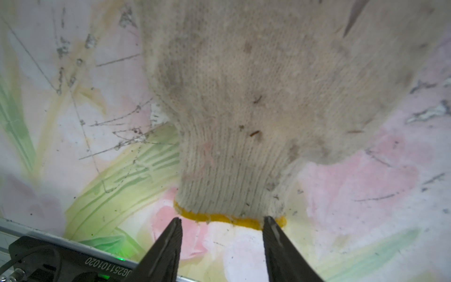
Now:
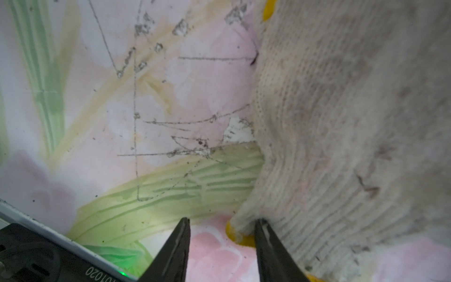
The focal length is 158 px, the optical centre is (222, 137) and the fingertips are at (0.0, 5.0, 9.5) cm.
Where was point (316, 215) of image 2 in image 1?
[231, 169]
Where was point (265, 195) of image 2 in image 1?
[184, 164]
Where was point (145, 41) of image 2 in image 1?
[68, 60]
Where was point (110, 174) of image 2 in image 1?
[79, 176]
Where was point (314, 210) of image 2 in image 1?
[227, 165]
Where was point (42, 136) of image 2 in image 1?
[20, 159]
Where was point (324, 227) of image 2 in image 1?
[241, 177]
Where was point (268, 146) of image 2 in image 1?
[177, 121]
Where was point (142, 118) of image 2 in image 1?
[87, 123]
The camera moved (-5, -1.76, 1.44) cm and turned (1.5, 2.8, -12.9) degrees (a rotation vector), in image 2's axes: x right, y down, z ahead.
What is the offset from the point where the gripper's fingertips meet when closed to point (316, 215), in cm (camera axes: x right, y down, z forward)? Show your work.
Match in image 1: (231, 169)
Lens distortion: small
With the camera's turn undone = (231, 169) rotated by (-1.5, -2.8, 12.9) degrees = (215, 174)
Disparity in x = 215 - 316 = -101 px
Pixels from centre = 215 - 222 = -7 px
Depth = (focal length × move right - pixels from centre × move ahead) / disparity = (158 × (-5) - (-7) × 1.44) / (-101) = (-790 - (-10.08)) / (-101) = -779.92 / (-101) = 7.7 cm
Right of the camera ≈ 4.6 cm
Down from the camera ≈ 3.6 cm
From the fingertips = (right, down, depth) - fingertips = (4.6, 3.6, 7.7) - (0.0, 5.0, 9.5) = (4.6, -1.4, -1.8) cm
Between the fingers? no
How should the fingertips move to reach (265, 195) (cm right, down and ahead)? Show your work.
Match in image 1: (184, 164)
Lens distortion: small
With the camera's turn undone = (184, 164) rotated by (-1.5, -2.8, 12.9) degrees = (170, 158)
Disparity in x = 170 - 265 = -95 px
Pixels from centre = 170 - 222 = -52 px
Depth = (focal length × move right - pixels from centre × move ahead) / disparity = (158 × (-5) - (-52) × 1.44) / (-95) = (-790 - (-74.88)) / (-95) = -715.12 / (-95) = 7.5 cm
Right of the camera ≈ 2.1 cm
Down from the camera ≈ 2.6 cm
From the fingertips = (right, down, depth) - fingertips = (2.1, 2.6, 7.5) - (0.0, 5.0, 9.5) = (2.1, -2.4, -2.0) cm
Between the fingers? no
